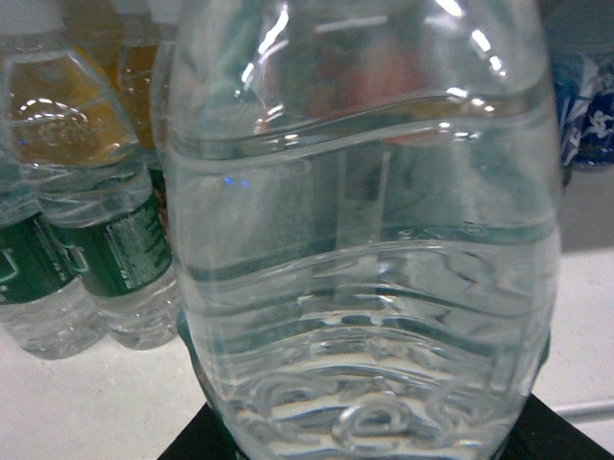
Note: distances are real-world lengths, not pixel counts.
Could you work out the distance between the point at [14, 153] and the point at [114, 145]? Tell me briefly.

I get 5 cm.

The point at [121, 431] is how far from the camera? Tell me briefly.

Roughly 23 cm.

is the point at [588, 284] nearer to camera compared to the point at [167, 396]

No.

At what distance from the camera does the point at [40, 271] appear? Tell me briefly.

Approximately 24 cm.

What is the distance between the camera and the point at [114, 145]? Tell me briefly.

The point at [114, 145] sits about 20 cm away.

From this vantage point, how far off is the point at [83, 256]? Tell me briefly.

It's roughly 22 cm from the lens.

